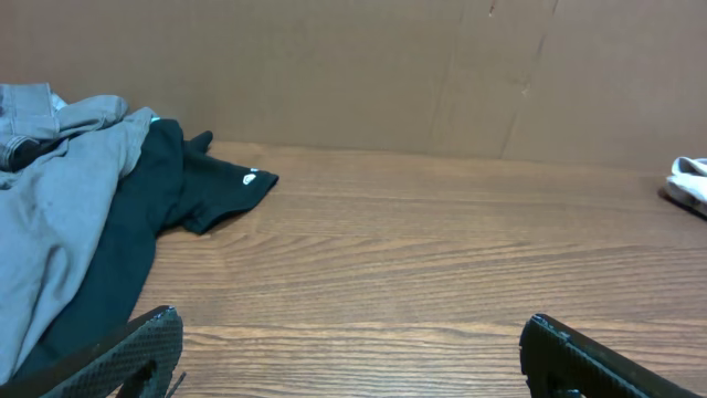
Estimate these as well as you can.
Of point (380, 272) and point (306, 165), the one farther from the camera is point (306, 165).
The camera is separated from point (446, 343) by 11.7 in.
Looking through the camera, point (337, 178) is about 20.7 in away.
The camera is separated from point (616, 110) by 25.1 in.
